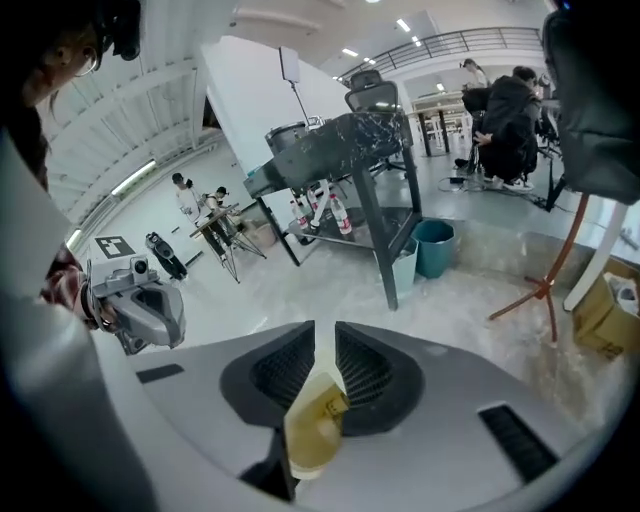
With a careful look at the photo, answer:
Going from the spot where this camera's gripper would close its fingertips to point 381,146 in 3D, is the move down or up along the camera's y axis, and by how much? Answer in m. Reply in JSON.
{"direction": "up", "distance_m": 0.370}

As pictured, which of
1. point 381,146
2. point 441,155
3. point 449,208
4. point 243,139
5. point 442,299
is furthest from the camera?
point 441,155

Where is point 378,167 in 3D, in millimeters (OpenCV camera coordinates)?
(692, -1029, 1684)

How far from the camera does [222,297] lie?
1.549 metres

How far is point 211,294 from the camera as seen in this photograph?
1.710 m

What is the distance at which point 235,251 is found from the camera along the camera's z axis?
2647 mm

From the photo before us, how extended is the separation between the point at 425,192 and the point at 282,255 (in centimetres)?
158.4

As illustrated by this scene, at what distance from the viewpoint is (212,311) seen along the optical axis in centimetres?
139.2

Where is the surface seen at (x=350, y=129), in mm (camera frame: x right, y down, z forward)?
(67, -292, 305)

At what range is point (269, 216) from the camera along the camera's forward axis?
117.1cm

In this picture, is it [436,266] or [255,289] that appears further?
[255,289]

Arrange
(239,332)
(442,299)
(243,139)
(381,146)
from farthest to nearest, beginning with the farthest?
(243,139)
(239,332)
(442,299)
(381,146)

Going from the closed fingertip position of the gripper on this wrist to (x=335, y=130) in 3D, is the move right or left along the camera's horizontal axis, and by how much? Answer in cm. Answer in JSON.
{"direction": "right", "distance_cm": 3.9}

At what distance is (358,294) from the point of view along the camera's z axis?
0.944 meters

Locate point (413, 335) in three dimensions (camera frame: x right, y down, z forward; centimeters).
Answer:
(43.6, 41.1, 60.7)

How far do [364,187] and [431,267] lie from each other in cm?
64.1

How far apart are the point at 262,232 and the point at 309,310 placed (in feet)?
4.898

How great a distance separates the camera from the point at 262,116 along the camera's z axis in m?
1.549

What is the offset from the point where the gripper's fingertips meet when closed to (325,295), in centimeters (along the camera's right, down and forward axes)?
(2.6, 26.8, 93.7)

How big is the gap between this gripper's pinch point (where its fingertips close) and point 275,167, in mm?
692

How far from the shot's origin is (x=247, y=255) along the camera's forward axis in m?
2.232

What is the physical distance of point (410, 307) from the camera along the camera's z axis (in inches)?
28.49

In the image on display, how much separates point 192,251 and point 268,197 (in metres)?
3.874

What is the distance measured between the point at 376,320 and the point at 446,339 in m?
0.364

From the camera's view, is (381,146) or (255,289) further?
(255,289)

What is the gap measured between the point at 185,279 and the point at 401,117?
4358 millimetres

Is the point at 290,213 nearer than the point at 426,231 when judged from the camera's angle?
No
